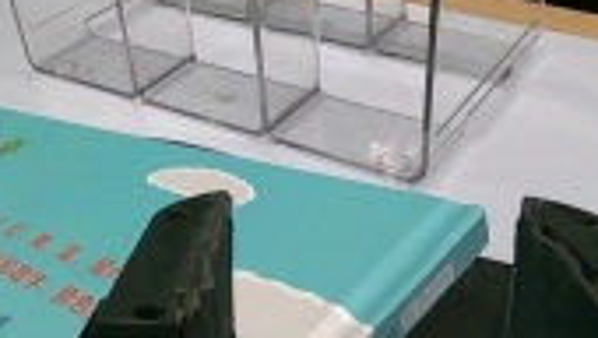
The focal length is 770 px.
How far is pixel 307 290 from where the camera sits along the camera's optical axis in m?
0.17

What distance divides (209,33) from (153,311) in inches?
15.38

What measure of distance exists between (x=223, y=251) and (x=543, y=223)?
41 millimetres

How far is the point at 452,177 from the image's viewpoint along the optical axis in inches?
12.86

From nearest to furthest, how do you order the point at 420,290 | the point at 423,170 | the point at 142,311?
the point at 142,311 < the point at 420,290 < the point at 423,170

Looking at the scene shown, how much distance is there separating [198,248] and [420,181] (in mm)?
244

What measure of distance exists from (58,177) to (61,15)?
20.5cm

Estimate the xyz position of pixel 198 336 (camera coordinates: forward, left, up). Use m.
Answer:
(0.079, 0.010, -0.017)

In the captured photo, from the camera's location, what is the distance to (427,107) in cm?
29.9

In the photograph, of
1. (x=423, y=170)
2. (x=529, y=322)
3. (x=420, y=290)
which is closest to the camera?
(x=529, y=322)

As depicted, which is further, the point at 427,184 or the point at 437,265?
the point at 427,184

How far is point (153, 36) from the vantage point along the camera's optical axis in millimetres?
389

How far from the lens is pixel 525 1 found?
37.5 cm

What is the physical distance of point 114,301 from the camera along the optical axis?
0.08 meters

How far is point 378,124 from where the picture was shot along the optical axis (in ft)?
1.17

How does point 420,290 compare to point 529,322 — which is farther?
point 420,290

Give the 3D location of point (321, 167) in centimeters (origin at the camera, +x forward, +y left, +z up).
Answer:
(33.9, -1.0, 0.0)

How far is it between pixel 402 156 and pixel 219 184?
137 mm

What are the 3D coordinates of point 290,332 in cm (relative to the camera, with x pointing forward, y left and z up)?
(15.4, 0.2, -3.4)

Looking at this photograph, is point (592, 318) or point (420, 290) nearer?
point (592, 318)

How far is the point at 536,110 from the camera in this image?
36.7 centimetres

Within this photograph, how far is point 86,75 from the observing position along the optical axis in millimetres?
414

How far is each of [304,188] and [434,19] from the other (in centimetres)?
10.8
